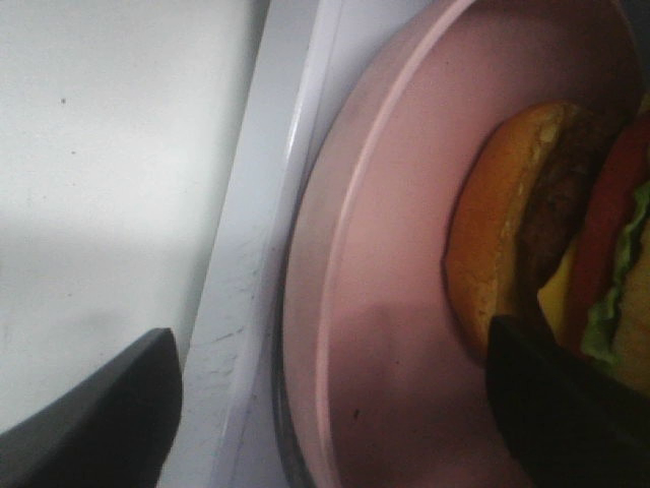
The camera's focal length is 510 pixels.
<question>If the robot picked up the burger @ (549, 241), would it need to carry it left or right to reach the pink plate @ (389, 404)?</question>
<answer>Left</answer>
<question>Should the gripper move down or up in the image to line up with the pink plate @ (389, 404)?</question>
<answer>Down</answer>
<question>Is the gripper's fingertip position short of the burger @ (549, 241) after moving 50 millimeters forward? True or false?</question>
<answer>False</answer>
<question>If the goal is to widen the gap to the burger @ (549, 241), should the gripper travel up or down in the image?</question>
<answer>Down</answer>
